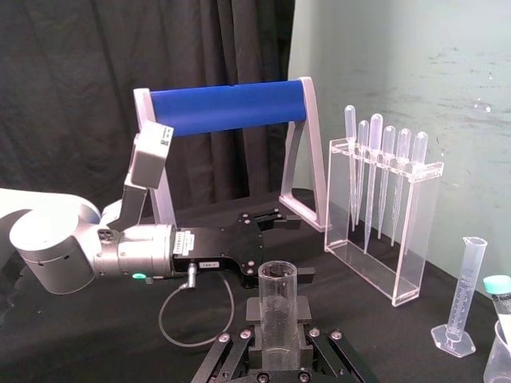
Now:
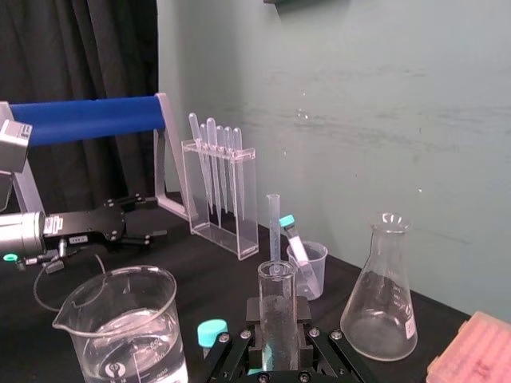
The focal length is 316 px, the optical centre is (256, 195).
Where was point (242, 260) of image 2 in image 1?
[397, 307]
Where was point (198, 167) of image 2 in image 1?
[345, 172]
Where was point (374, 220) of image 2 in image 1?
out of view
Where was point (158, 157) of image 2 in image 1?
[290, 152]
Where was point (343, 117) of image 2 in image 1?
out of view
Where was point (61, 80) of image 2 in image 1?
[195, 61]
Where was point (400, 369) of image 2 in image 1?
out of view
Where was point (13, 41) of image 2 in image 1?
[158, 23]
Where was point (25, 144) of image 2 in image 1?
[164, 154]
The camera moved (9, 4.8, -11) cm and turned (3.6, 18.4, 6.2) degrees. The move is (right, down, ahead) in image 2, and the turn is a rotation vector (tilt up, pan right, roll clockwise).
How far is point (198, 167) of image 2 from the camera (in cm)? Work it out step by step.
Same point in image 1: (345, 172)
Lens distortion: small
Corrected for the turn = (345, 172) rotated by (-3.6, -18.4, -6.2) degrees = (240, 189)
Shift in x = 240 − 198 = 42 px
Pixels from centre = 240 − 256 = -16 px
Depth = (focal length × move right − pixels from centre × move ahead) / shift = (316 × 9 − (-16) × (-11)) / 42 = (2844 − 176) / 42 = 2668 / 42 = 63.5 cm
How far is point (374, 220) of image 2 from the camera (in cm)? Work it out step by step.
Same point in image 1: out of view, so can't triangulate
Estimated depth ≈ 33.6 cm
